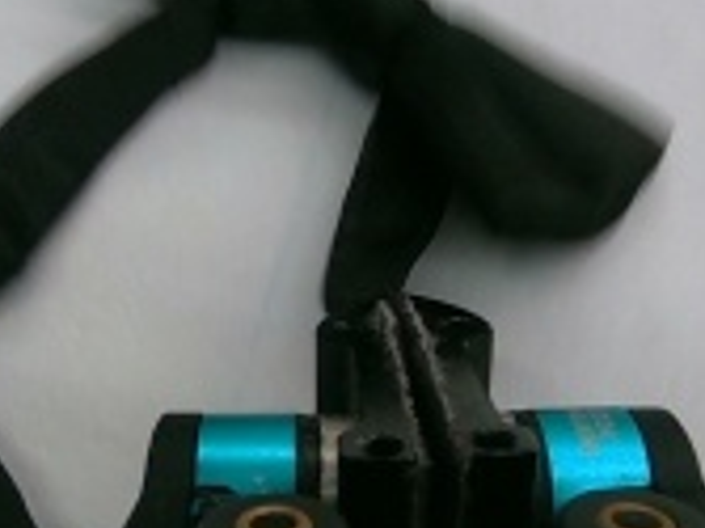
<question>Estimate how far from the lens the spot at pixel (230, 82) is.</question>
<answer>Maybe 15.5 cm.</answer>
<question>Where along the depth axis is the spot at pixel (656, 504), counting from the camera?</question>
<answer>Looks like 7.2 cm.</answer>
<question>between the spot at pixel (382, 69) and the spot at pixel (99, 373) which is further from camera</question>
<answer>I'd go with the spot at pixel (382, 69).</answer>
<question>How much distance separates the camera from the spot at pixel (116, 445)?</question>
<answer>Close to 12.0 cm.</answer>
<question>From this vantage point, how far off is the spot at pixel (664, 280)?</question>
<answer>It's 13.9 cm away.</answer>
<question>How far from the camera would you say the spot at pixel (673, 280) is?</question>
<answer>Maybe 13.9 cm.</answer>
